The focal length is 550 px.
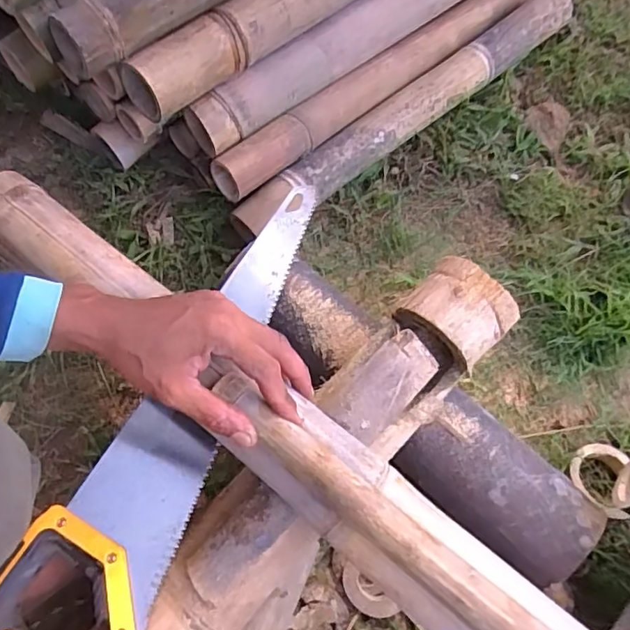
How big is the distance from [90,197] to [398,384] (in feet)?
1.595

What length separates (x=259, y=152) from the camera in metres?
0.649

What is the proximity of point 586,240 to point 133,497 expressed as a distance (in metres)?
0.625

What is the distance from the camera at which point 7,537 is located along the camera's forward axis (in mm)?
375

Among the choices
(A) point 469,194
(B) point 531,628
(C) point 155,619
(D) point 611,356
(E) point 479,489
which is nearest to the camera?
(B) point 531,628

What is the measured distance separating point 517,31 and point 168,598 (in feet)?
2.750

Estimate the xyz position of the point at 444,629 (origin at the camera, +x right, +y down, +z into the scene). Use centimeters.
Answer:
(8.3, 20.5, 37.5)

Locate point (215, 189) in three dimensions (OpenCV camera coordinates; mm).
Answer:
(-134, -167, 712)

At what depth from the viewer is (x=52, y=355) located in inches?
24.29

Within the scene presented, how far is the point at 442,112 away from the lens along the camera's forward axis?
785 millimetres

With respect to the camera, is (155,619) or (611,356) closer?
(155,619)

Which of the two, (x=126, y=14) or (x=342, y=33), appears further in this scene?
(x=342, y=33)

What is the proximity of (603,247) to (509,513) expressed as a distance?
0.385m

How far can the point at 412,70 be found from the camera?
772mm

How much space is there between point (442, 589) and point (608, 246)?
1.789 feet

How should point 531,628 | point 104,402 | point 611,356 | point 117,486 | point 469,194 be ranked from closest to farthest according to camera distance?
point 531,628 < point 117,486 < point 104,402 < point 611,356 < point 469,194

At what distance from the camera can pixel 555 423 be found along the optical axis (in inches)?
25.92

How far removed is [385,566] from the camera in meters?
0.380

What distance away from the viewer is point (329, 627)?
0.543 m

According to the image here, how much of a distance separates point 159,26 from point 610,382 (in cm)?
65.4

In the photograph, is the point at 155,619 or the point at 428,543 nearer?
the point at 428,543

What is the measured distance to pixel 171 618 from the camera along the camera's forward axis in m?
0.420

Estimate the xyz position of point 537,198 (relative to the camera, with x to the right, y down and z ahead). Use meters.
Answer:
(0.298, -0.160, 0.779)
